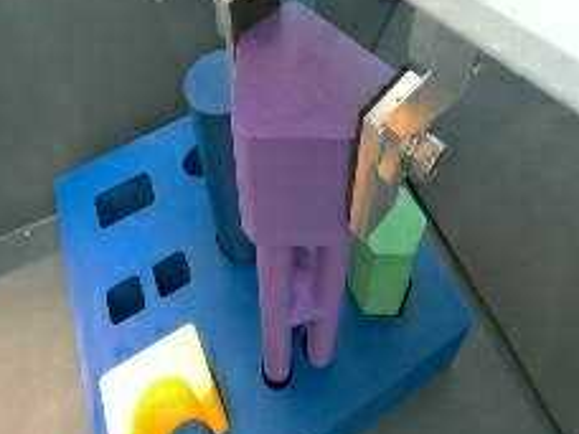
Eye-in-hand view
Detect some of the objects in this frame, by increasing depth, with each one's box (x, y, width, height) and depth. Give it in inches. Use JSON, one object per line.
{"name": "blue cylinder", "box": [185, 51, 71, 210], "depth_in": 8.2}
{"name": "green hexagonal block", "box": [348, 188, 79, 129], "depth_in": 8.7}

